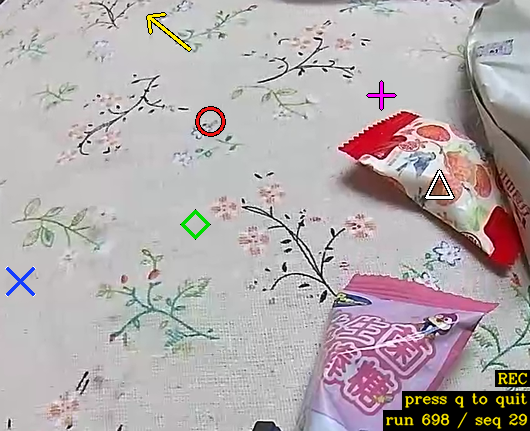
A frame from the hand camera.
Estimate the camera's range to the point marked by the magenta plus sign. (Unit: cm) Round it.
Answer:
23
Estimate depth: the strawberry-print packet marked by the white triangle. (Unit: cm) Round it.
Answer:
17
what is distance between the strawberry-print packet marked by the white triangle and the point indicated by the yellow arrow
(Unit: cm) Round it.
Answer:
23
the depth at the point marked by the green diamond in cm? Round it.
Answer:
19
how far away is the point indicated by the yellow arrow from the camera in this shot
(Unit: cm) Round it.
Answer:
30
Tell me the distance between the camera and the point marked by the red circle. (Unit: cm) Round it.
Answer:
23
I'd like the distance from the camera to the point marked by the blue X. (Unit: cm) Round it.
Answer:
18
